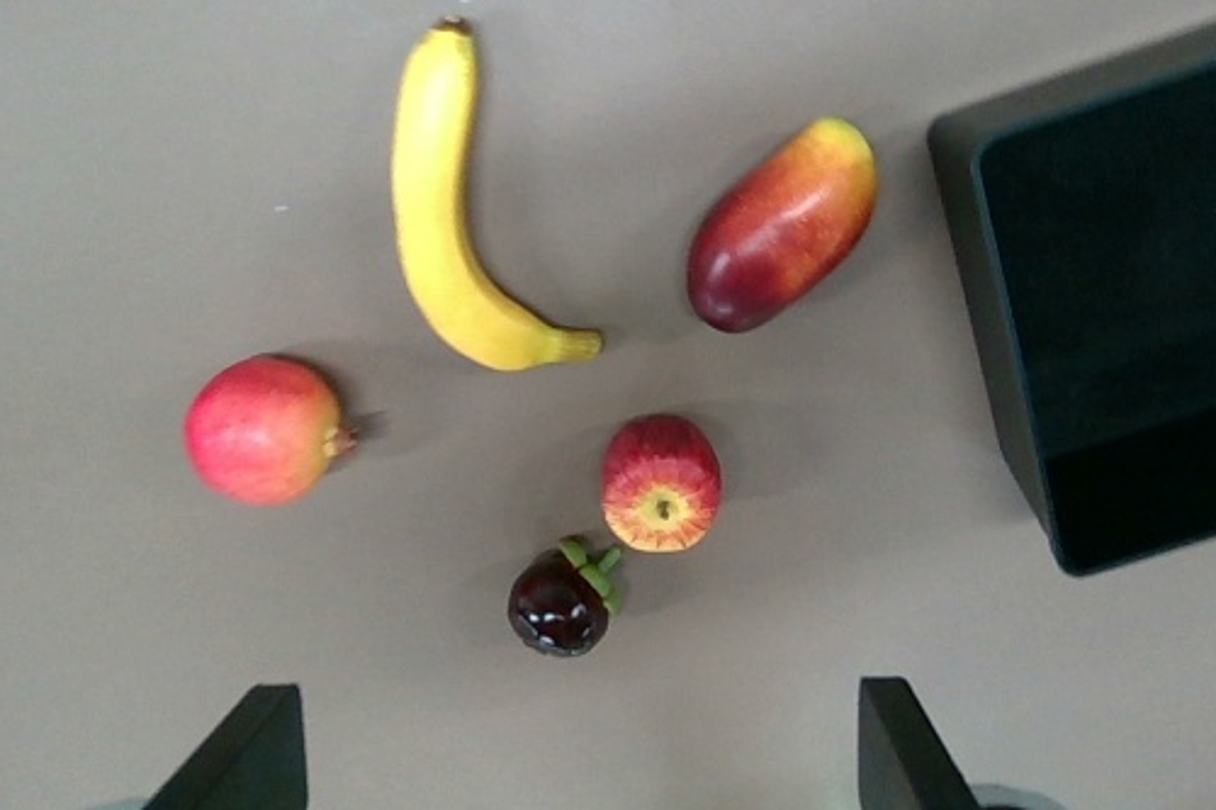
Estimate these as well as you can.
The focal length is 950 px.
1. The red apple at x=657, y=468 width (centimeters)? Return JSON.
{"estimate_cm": 6.3}
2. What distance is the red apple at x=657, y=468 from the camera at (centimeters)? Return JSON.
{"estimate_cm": 50.0}
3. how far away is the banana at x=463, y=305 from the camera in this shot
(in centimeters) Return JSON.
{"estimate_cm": 49.0}
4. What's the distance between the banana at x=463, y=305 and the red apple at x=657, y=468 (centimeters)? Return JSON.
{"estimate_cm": 13.3}
